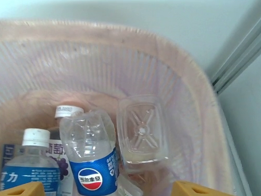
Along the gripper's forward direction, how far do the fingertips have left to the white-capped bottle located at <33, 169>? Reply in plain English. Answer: Ignoring sideways offset, the white-capped bottle located at <33, 169> is ahead of the fingertips along the gripper's pointing direction by 9.7 centimetres.
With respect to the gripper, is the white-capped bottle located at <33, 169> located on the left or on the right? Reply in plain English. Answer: The white-capped bottle located at <33, 169> lies to the gripper's left.
